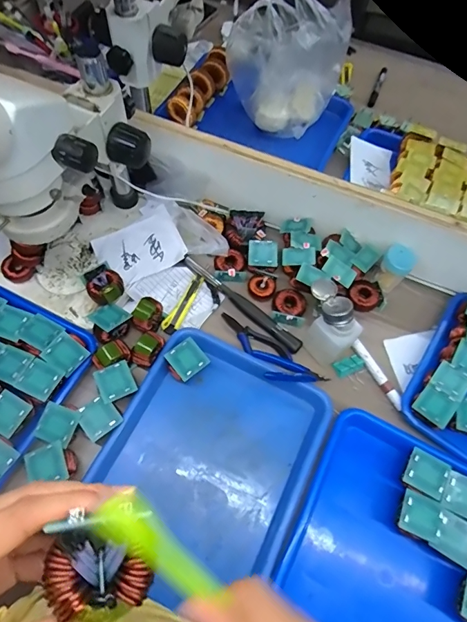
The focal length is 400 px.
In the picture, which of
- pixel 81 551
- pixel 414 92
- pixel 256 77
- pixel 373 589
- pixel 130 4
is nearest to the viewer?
pixel 81 551

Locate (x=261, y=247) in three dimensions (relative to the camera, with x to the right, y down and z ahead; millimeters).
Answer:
(44, -101, 635)

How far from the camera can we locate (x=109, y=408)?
1.683ft

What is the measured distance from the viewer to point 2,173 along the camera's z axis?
0.36 metres

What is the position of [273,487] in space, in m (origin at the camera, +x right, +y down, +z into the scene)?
(0.052, 0.228, 0.514)

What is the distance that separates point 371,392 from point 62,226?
477 mm

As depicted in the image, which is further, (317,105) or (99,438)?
(317,105)

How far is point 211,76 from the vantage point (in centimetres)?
78.1

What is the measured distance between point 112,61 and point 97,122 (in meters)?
0.18

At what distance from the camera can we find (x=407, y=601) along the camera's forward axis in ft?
1.57

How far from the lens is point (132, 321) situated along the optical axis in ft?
1.88

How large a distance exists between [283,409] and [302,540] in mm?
159

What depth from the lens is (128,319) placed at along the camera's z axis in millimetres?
568

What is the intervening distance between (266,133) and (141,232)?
0.34 metres

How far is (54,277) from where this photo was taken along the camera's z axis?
1.992ft

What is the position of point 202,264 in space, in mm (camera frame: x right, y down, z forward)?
(-52, -78, 659)

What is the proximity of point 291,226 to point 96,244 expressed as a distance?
317 millimetres

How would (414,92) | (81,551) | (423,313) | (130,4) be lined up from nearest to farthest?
1. (81,551)
2. (130,4)
3. (423,313)
4. (414,92)

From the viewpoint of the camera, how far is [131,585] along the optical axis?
0.18 m

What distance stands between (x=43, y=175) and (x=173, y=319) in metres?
0.27

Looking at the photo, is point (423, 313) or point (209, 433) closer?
point (209, 433)

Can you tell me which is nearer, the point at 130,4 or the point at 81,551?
the point at 81,551

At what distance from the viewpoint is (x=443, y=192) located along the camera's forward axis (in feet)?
2.31
